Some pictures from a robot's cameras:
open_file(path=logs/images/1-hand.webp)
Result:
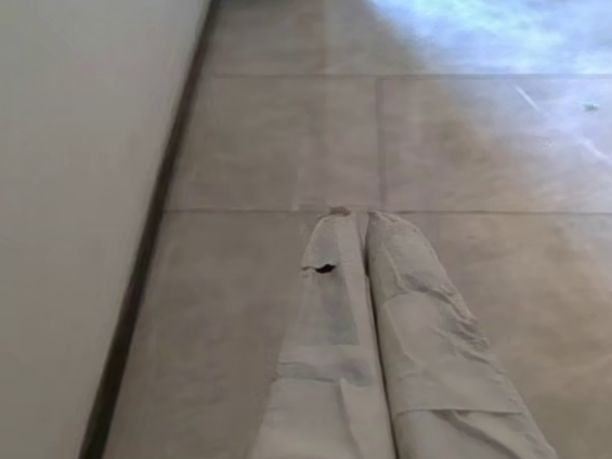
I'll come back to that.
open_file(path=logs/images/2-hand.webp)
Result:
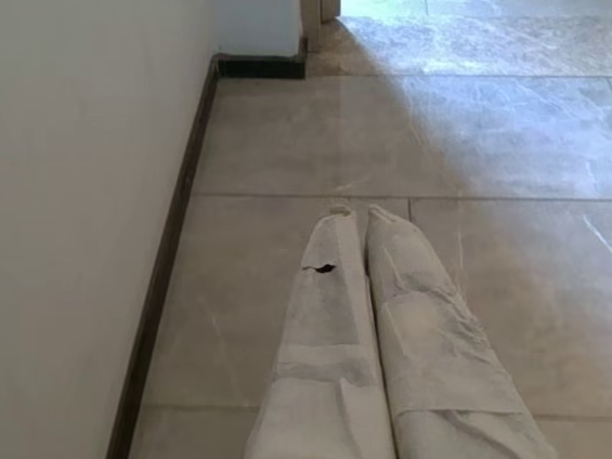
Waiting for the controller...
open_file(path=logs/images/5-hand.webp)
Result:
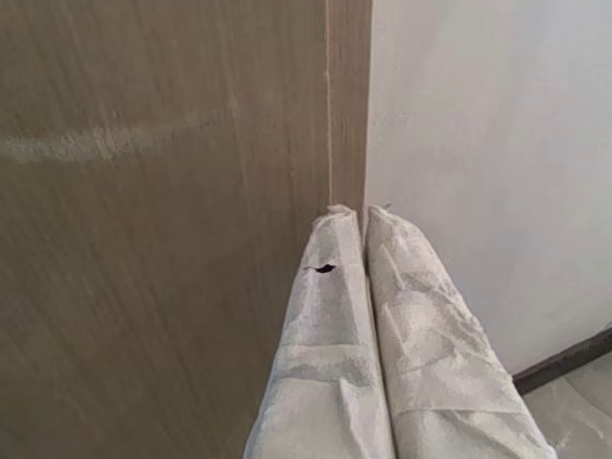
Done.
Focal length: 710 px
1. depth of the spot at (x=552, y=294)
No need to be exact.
68 centimetres
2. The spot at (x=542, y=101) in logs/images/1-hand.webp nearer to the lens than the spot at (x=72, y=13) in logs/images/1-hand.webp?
No
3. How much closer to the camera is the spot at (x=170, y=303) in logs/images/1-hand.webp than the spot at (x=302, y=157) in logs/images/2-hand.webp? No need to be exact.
24 centimetres
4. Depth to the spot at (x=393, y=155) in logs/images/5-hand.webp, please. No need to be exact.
41 centimetres
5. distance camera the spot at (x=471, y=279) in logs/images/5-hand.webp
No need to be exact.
57 centimetres
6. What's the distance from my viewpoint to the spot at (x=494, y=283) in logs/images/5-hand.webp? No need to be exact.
60 centimetres
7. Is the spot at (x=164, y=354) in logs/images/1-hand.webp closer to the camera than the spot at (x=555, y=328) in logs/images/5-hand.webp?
No
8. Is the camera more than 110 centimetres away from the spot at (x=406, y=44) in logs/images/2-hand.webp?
Yes
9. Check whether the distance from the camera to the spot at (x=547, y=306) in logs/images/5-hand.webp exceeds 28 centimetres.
Yes
